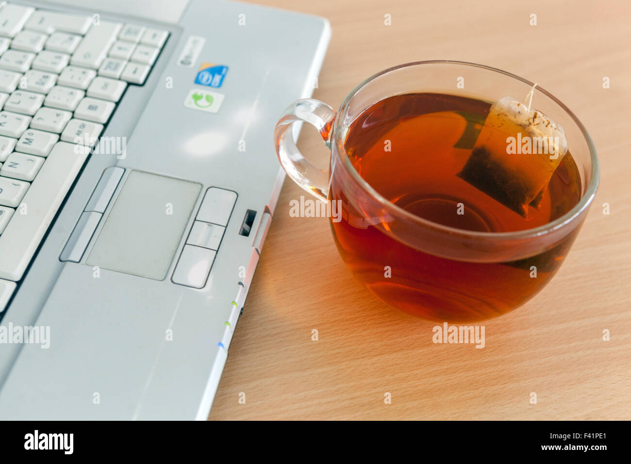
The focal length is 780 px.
Tell me the distance from the viewpoint to the glass cup. [inches] Leave out the unit.
Answer:
10.4
What would you say the width of the cup handle is in inches? Leave out the unit.
Answer:
0.8
The glass cup — how wide is it in reality in inches? Leave out the unit.
Answer:
3.6
between the keyboard key at (58, 22) and the cup handle which is further from camera
Answer:
keyboard key
